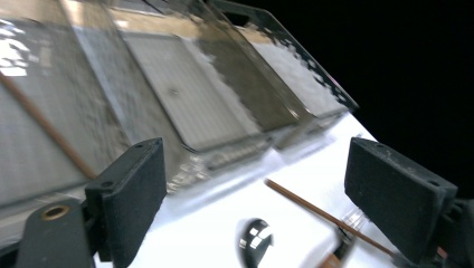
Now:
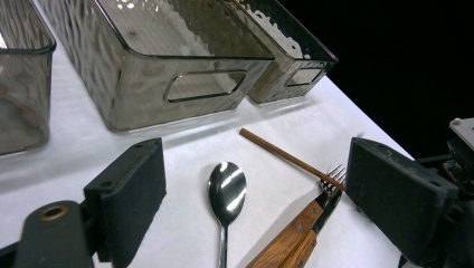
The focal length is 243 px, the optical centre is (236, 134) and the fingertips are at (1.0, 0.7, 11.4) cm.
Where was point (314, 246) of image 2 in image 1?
out of view
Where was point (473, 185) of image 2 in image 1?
out of view
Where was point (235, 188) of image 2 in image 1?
[262, 248]
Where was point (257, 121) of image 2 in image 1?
[280, 168]
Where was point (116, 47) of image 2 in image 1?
[174, 140]
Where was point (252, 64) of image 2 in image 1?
[277, 131]
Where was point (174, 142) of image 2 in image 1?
[212, 198]
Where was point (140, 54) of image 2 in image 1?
[193, 150]
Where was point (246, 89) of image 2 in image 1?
[272, 144]
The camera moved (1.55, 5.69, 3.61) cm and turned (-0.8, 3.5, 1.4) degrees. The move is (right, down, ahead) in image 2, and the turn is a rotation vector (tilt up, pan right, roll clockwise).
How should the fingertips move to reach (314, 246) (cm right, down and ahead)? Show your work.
In image 1: out of view, so can't triangulate
Depth by eye ≈ 20.5 cm
Right of the camera = (x − centre x) × depth / focal length = (314 − 236) × 20.5 / 243 = 6.6 cm
Down from the camera = (y − centre y) × depth / focal length = (246 − 134) × 20.5 / 243 = 9.4 cm
From the fingertips = (right, down, depth) − fingertips = (6.6, 9.4, 20.5) − (1.0, 0.7, 11.4) = (5.6, 8.7, 9.1) cm
Between the fingers? no
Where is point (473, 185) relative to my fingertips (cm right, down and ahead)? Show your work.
In image 1: out of view, so can't triangulate
Depth by eye ≈ 24.1 cm
Right of the camera ≈ 23.6 cm
Down from the camera ≈ 5.2 cm
From the fingertips = (right, down, depth) − fingertips = (23.6, 5.2, 24.1) − (1.0, 0.7, 11.4) = (22.6, 4.5, 12.7) cm
Between the fingers? no
